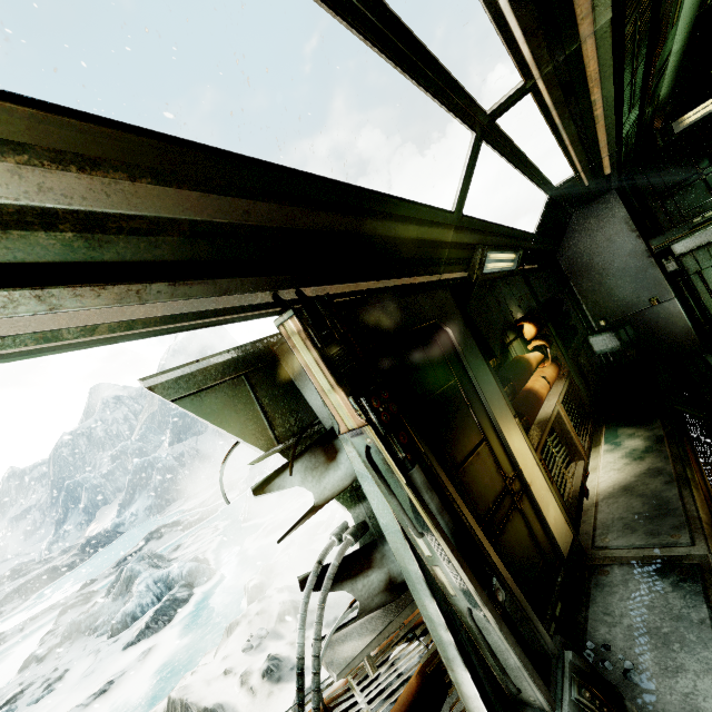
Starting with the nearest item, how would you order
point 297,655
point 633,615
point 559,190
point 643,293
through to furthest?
1. point 297,655
2. point 633,615
3. point 559,190
4. point 643,293

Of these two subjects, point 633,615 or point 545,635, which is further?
point 633,615

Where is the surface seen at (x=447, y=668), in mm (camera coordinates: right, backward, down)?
(484, -1879, 1647)

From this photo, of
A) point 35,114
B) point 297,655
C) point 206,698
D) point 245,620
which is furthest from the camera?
point 245,620

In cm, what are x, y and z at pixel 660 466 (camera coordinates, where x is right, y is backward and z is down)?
(326, -381, 118)

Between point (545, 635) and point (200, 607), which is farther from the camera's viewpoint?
point (200, 607)

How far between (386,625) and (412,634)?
149cm

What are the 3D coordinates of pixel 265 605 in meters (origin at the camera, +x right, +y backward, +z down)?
(-1.17, -4.61, 3.23)

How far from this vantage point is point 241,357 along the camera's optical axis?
225cm

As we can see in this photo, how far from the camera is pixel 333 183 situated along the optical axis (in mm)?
1735

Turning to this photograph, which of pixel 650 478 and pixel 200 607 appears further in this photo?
pixel 200 607

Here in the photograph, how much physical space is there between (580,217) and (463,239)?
6.83 m

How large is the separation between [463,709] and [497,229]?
13.9 ft

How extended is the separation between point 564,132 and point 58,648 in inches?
641

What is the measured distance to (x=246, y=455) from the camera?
4212 cm

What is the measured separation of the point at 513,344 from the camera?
494 centimetres

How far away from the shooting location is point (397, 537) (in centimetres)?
187

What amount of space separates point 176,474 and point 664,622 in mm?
44803

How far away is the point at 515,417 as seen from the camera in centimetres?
311

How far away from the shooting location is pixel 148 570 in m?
11.3

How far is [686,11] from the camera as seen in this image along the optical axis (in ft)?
12.5

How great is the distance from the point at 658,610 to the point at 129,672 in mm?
9538

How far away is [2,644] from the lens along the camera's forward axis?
46.0ft
